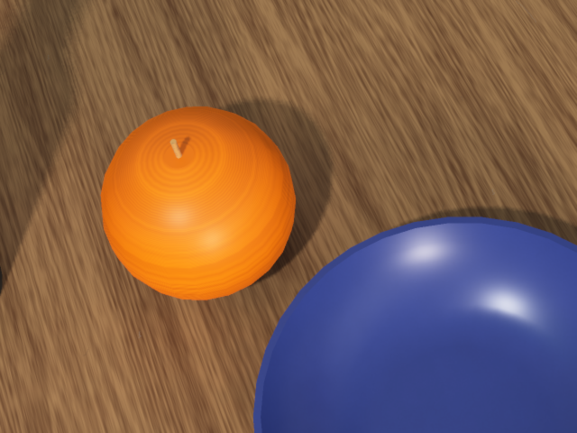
Relative to the camera, the spot at 23,345 sits at a depth of 469 millimetres.
From where the picture was taken, the spot at 424,373 is about 433 millimetres away.
In camera coordinates, the spot at 550,249 has a depth of 426 millimetres.
The range from the camera to the spot at 310,358 is 428 millimetres.
In this image, the depth of the spot at 298,198 is roughly 488 millimetres.
Along the camera's viewing axis, the spot at 128,127 is 521 millimetres out.
From where the picture was taken, the spot at 398,367 is about 436 millimetres away.
The actual distance between the spot at 550,249 and the spot at 23,345 is close to 237 millimetres.
